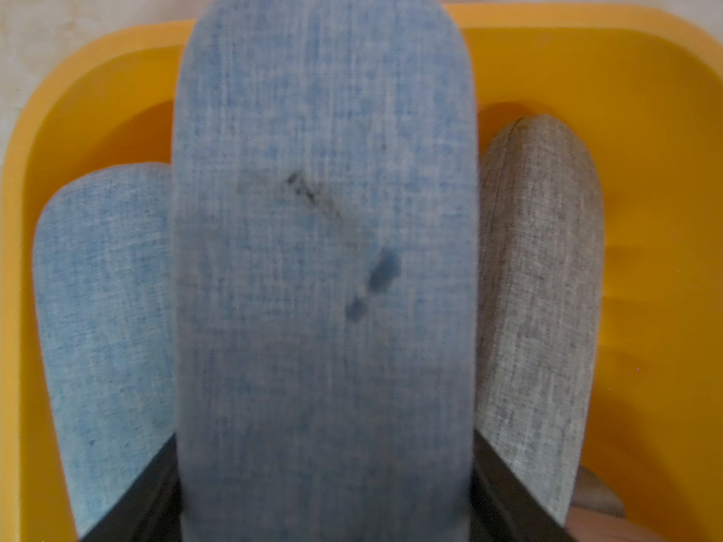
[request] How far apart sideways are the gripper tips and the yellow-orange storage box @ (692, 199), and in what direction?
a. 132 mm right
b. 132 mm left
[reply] a.
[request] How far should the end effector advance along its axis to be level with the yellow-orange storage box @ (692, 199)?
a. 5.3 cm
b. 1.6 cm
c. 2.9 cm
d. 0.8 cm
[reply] a.
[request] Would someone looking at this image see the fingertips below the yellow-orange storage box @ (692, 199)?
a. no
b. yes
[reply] b.
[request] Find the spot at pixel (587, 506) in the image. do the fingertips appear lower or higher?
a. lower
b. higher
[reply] b.
